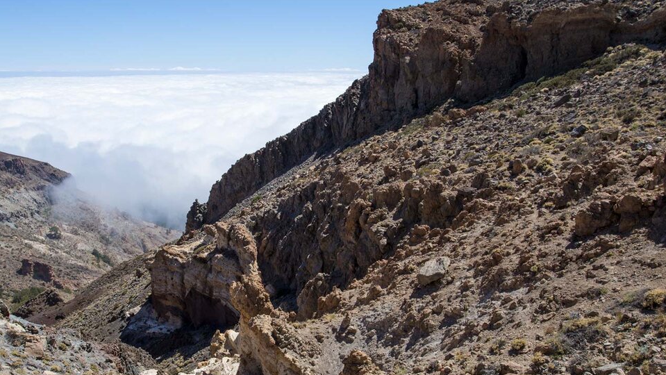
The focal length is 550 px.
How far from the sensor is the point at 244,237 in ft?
85.6

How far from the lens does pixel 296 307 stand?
2154cm

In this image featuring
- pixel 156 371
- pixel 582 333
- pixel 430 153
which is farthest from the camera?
pixel 430 153

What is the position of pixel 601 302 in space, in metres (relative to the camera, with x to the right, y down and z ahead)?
(4.49, 1.95, 9.63)

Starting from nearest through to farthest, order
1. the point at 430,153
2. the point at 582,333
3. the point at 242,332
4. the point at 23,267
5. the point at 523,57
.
the point at 582,333 < the point at 242,332 < the point at 430,153 < the point at 523,57 < the point at 23,267

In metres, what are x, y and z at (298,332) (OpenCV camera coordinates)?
(-0.89, 3.65, 13.56)

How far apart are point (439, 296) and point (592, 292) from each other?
3559mm

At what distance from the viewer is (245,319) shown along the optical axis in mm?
16105

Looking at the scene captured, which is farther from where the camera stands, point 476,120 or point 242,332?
point 476,120

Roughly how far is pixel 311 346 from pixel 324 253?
8.52 m

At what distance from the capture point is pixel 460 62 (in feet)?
94.4

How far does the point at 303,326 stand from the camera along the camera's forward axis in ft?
46.7

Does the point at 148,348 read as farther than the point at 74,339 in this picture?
Yes

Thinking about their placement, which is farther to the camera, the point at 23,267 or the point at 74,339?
the point at 23,267

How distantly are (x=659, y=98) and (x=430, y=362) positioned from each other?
11261mm

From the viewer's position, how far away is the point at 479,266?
511 inches

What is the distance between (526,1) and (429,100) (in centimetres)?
719

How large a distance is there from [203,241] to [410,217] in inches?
609

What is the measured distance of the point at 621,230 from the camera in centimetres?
1133

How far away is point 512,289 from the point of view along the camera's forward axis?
11680 millimetres

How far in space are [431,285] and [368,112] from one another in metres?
22.4

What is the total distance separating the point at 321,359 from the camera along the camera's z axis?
1261 cm

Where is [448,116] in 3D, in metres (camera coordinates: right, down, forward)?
(5.08, -3.13, 25.17)
